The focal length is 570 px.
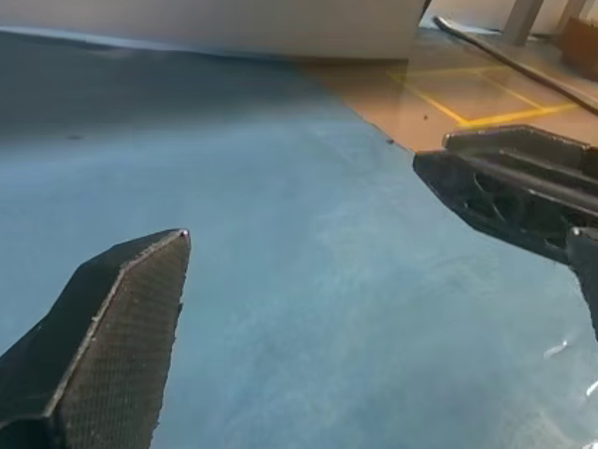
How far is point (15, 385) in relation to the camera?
0.064 meters

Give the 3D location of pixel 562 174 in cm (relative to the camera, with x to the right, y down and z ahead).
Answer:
(8.0, -1.5, 16.9)

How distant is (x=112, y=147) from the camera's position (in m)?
0.443

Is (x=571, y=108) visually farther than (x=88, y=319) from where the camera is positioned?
Yes

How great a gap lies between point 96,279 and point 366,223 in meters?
0.360

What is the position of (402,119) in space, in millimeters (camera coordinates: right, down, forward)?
(116, -118, 630)

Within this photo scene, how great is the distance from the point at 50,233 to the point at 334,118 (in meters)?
0.332

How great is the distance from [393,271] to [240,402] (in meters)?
0.155

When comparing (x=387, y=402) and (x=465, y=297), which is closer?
(x=387, y=402)

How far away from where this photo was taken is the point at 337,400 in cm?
28.3

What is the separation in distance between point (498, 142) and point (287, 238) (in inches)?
8.88

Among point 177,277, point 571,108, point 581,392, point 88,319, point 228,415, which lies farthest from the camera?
point 571,108

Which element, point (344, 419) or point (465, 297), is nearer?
point (344, 419)

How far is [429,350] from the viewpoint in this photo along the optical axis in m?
0.326

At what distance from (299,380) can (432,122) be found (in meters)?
0.433

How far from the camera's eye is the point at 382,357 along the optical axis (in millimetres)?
314

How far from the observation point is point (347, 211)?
437mm

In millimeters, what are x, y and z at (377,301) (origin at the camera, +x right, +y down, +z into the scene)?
(49, 48, 354)

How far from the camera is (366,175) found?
49.5 centimetres

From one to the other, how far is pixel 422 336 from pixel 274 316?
8.8 centimetres

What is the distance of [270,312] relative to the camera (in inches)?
12.85

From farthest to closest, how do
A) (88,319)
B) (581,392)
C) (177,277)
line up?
(581,392) > (177,277) > (88,319)

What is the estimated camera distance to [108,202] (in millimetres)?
383
